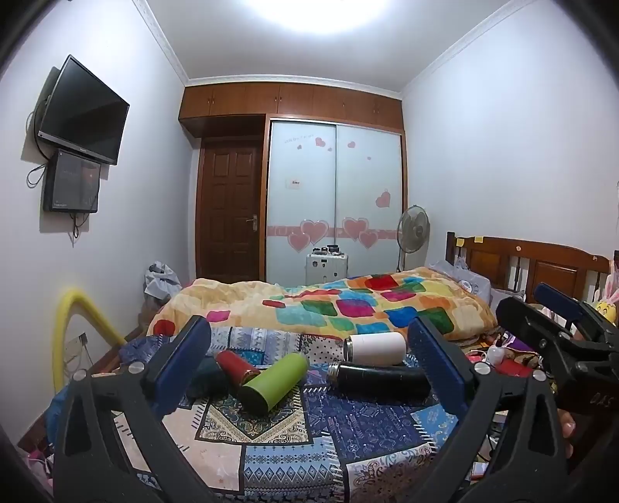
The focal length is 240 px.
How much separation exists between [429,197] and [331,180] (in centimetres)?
100.0

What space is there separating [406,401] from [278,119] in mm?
2511

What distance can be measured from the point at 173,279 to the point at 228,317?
1.30 meters

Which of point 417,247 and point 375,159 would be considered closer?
point 417,247

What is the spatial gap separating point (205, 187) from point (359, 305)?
8.358 feet

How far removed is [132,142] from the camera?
1.30m

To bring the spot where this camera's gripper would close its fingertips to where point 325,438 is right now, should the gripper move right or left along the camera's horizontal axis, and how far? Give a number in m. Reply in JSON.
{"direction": "right", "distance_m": 0.025}

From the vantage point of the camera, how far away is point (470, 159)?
140.5cm

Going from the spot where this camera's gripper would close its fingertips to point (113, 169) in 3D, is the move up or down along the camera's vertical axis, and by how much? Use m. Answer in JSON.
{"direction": "up", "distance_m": 0.569}

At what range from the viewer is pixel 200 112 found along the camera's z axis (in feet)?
6.79

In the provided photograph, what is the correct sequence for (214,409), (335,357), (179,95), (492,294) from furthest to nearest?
(179,95)
(492,294)
(335,357)
(214,409)

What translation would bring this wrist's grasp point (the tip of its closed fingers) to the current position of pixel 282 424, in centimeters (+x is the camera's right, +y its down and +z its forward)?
(-4.5, 26.0, 18.8)

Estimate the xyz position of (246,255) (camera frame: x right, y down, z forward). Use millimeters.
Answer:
(-791, 83, 2906)

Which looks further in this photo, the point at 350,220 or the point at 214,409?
the point at 350,220

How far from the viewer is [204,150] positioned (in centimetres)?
271.1

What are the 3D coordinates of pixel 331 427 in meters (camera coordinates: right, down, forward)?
(0.036, 0.296, 0.312)

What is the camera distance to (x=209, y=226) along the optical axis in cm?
282.3

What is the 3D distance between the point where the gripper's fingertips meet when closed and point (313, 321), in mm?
726

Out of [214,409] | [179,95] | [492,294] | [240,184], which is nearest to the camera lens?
[214,409]

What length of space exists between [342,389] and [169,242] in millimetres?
2376

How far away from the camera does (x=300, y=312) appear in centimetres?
86.8

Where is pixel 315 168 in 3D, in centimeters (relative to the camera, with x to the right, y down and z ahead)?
(6.0, -82.4, 233.5)

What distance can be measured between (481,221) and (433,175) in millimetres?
751

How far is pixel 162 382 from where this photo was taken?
0.06 meters

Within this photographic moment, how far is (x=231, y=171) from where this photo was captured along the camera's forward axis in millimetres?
2789

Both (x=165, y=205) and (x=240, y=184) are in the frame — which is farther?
(x=240, y=184)

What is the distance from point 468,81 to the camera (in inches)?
47.33
